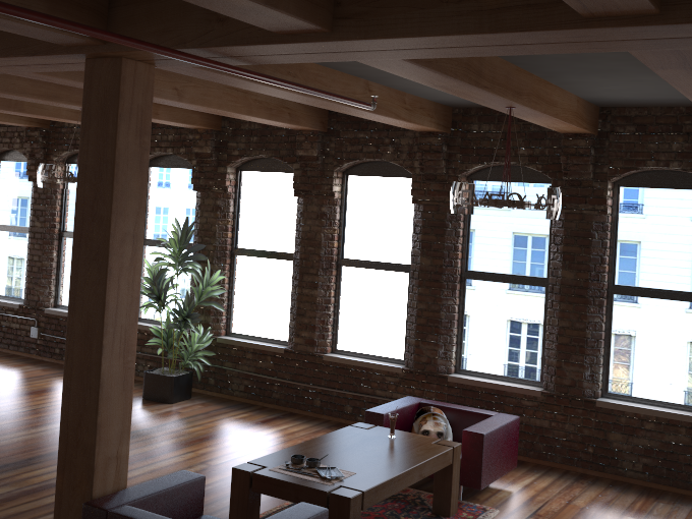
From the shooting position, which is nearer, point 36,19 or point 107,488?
point 36,19

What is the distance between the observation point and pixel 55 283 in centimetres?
1222

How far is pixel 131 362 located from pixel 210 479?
8.30 ft

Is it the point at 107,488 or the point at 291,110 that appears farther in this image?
the point at 291,110

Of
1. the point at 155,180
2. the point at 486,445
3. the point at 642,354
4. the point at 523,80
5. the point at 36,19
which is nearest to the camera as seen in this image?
the point at 36,19

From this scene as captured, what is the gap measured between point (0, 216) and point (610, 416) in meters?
8.84

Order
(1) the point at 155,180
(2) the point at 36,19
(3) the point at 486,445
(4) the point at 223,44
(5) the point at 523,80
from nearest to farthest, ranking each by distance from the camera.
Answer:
1. (2) the point at 36,19
2. (4) the point at 223,44
3. (5) the point at 523,80
4. (3) the point at 486,445
5. (1) the point at 155,180

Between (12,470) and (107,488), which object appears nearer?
(107,488)

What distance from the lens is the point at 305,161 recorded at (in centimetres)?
984

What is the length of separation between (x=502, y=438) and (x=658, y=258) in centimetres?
229

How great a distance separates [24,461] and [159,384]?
2.60 meters

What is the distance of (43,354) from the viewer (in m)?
12.1

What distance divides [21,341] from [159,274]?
3508mm

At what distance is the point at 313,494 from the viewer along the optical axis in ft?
18.8

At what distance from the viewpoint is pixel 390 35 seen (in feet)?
13.2

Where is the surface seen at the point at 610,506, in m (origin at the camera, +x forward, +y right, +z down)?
(7.67, 2.16, 2.01)

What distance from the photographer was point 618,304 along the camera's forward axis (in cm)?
858

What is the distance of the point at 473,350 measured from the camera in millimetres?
9297

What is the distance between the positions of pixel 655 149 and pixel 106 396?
541 centimetres

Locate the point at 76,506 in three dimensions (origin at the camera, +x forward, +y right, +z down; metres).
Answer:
(5.20, -1.53, 1.40)

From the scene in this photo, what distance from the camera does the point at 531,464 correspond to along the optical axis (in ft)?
28.8

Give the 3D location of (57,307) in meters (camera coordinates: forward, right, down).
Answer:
(12.22, -3.93, 0.66)

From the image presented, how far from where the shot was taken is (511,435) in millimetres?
7858
